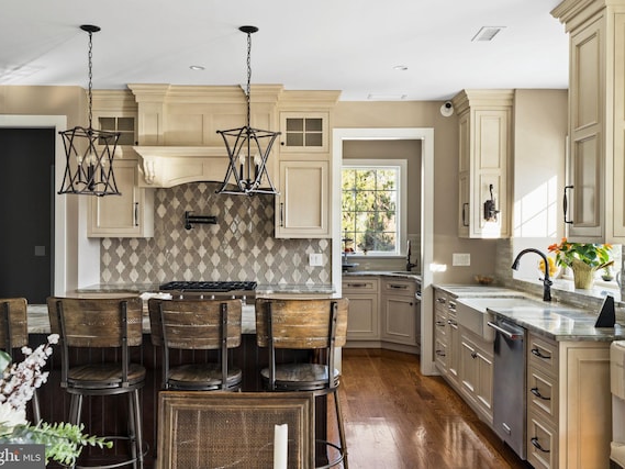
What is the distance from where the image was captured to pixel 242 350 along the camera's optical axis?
3.21m

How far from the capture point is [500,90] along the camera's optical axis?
200 inches

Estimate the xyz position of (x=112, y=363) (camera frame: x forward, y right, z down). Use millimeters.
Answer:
(3117, -1063, 683)

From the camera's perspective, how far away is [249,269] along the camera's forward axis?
563 centimetres

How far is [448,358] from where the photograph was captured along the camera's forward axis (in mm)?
5038

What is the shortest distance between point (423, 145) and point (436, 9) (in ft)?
7.61

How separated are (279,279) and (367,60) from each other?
2.27m

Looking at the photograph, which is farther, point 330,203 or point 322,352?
point 330,203

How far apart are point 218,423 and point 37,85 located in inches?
180

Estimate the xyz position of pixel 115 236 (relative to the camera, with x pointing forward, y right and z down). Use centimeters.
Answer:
(530, -178, 2)

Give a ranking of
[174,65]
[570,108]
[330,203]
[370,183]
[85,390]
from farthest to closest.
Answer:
[370,183], [330,203], [174,65], [570,108], [85,390]

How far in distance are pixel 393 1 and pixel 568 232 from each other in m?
1.66

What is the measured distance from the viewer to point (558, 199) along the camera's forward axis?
4928 mm

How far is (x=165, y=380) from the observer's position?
2.80 m

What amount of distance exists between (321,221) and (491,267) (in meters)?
1.70

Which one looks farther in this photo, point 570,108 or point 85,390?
point 570,108

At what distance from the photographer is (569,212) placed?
3383 mm

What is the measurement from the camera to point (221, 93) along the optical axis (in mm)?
5200

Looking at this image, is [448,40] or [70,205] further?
[70,205]

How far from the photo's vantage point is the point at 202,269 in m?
5.63

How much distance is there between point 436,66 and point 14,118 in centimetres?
358

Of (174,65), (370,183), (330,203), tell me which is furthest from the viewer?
(370,183)

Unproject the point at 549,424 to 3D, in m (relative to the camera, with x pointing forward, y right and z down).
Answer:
(2.98, 1.22, 0.98)
